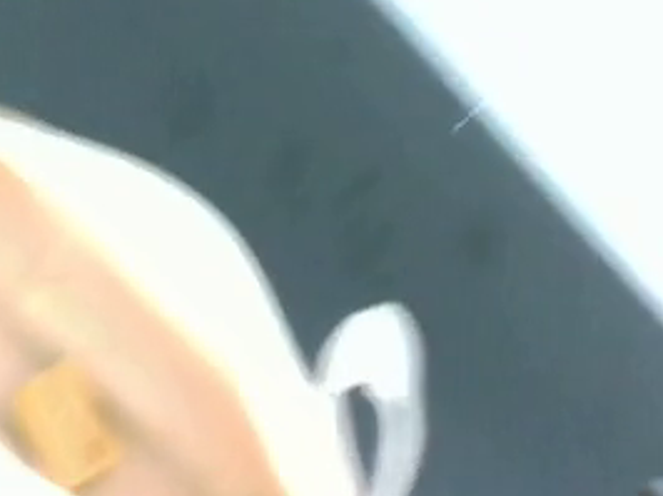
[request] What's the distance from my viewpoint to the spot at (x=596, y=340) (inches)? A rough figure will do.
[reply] About 20 in.
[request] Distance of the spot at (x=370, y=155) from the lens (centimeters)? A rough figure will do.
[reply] About 47 cm.
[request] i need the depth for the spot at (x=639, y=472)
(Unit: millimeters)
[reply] About 505 mm.
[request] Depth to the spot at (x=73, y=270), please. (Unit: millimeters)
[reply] About 423 mm.
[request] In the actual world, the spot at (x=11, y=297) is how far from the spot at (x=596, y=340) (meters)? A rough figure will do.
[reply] About 0.20 m.
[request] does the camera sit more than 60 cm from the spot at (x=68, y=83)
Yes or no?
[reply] No.
